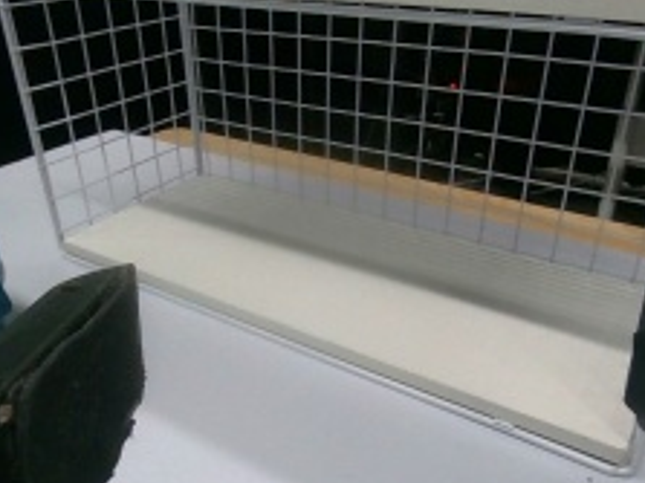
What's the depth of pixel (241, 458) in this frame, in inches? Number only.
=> 11.5
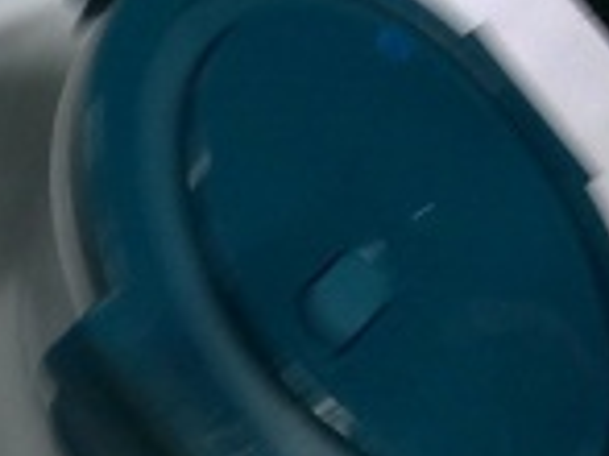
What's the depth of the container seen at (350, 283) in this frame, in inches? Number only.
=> 6.3
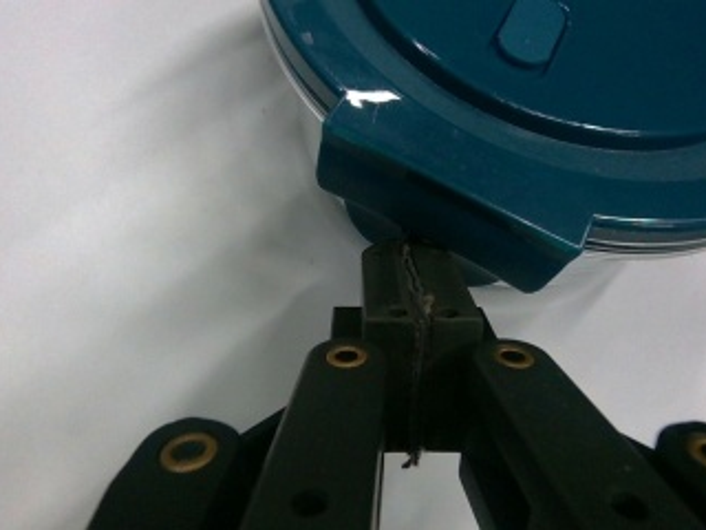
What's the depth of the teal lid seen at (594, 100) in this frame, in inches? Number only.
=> 3.6
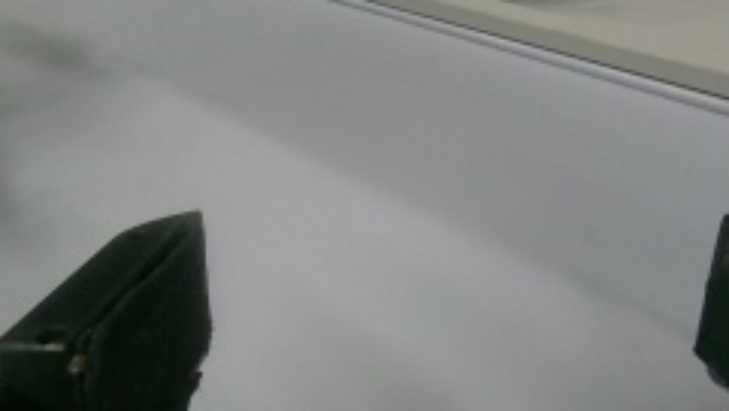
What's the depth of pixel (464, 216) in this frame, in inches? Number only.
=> 8.2
